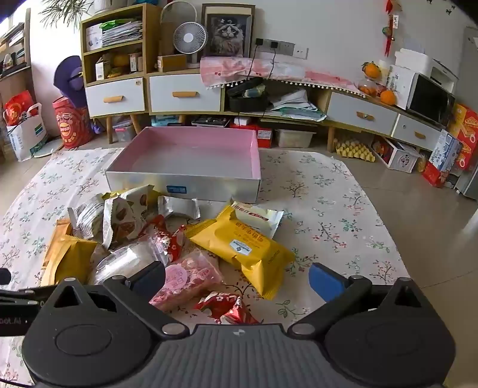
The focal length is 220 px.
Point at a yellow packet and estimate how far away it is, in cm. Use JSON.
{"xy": [248, 248], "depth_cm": 23.3}
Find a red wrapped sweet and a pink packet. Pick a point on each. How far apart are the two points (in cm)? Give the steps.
Red wrapped sweet: pixel (227, 307), depth ≈ 19.4 cm
Pink packet: pixel (188, 281), depth ≈ 21.0 cm
Offset in the image plane ≈ 4.5 cm
Depth offset = 21.0 - 19.4 = 1.6 cm
Distance = sqrt(offset in the image plane^2 + depth offset^2) = sqrt(4.5^2 + 1.6^2) = 4.8 cm
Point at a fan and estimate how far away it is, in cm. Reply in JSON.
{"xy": [190, 37], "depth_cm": 84.4}
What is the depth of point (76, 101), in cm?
91.5
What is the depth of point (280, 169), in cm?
43.4
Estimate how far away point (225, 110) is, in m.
1.03
